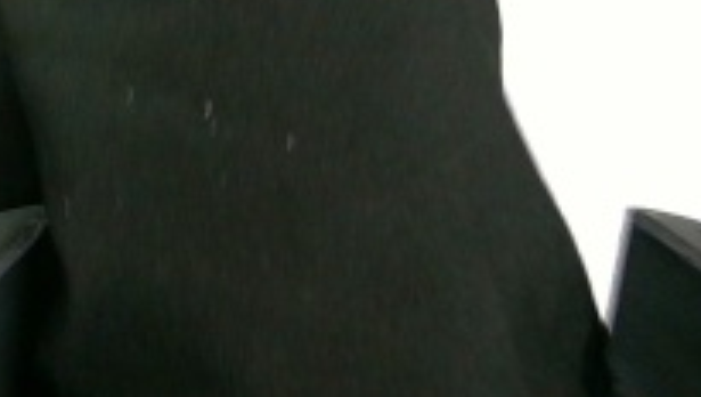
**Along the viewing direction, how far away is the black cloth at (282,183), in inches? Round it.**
Its depth is about 3 in.

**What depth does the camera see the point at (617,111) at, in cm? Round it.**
About 17 cm.

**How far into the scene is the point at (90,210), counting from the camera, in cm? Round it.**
Maybe 8 cm.

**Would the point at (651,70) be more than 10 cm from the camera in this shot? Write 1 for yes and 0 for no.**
1

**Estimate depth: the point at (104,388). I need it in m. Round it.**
0.07 m or so.

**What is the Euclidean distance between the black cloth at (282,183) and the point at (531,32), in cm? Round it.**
Close to 11 cm.

